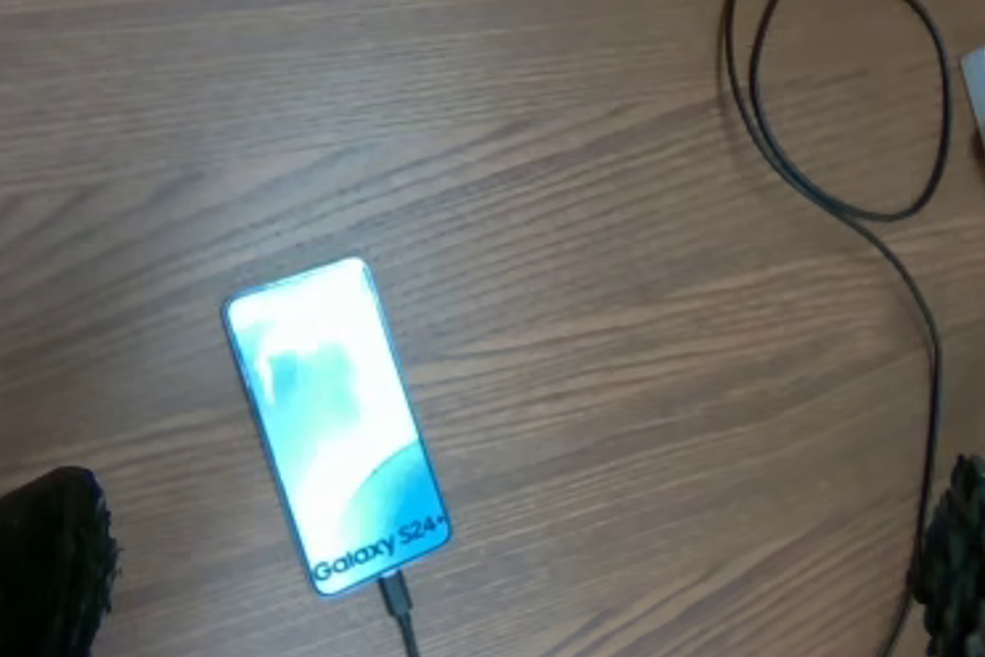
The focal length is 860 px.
1. I need to know whether the phone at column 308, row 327 is less than 20 centimeters from the hand's fingertips.
No.
